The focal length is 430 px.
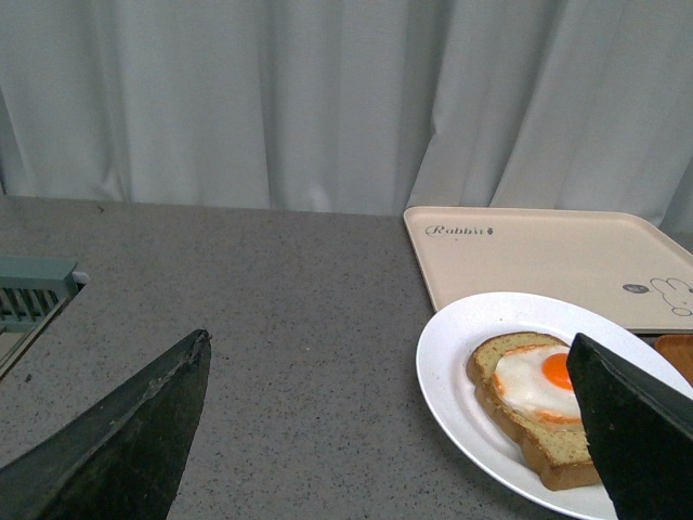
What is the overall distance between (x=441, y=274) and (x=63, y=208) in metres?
0.539

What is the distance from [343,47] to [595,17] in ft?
0.982

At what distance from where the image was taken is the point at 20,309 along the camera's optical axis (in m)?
0.516

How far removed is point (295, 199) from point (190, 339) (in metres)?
0.568

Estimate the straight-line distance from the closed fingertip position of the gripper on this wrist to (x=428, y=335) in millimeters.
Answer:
299

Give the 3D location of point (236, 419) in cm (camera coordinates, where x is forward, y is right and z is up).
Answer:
(34.2, -8.7, -12.2)

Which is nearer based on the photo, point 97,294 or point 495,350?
point 495,350

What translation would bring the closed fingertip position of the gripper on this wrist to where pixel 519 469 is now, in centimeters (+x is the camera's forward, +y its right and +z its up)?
(19.7, 11.0, -12.3)

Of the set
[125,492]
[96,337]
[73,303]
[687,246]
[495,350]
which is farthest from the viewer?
[687,246]

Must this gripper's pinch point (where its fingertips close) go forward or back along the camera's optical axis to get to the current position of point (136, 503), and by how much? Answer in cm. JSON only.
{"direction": "back", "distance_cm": 3.0}

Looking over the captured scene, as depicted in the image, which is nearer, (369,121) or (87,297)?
(87,297)

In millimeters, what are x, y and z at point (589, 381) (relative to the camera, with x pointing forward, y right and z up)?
(89, 51, -24)

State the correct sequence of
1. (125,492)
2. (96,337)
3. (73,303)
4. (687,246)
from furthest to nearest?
(687,246), (73,303), (96,337), (125,492)

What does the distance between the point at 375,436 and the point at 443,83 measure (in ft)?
1.382

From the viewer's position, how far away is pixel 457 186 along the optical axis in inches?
25.11

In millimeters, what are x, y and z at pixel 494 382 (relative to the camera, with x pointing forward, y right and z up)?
(350, 120, -94)

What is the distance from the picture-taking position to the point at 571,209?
2.212ft

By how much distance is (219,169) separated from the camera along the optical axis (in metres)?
0.619

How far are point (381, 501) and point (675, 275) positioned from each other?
20.38 inches

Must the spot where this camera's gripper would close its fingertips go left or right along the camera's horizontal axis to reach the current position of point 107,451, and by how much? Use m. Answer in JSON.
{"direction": "left", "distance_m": 0.046}

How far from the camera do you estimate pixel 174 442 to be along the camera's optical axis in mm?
82

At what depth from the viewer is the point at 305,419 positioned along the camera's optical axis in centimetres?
34.7

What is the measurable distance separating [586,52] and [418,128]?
22.1 cm

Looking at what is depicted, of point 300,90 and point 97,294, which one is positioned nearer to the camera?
point 97,294

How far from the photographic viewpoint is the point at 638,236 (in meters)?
0.647

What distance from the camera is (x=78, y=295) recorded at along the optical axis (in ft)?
1.519

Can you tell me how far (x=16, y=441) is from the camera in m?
0.318
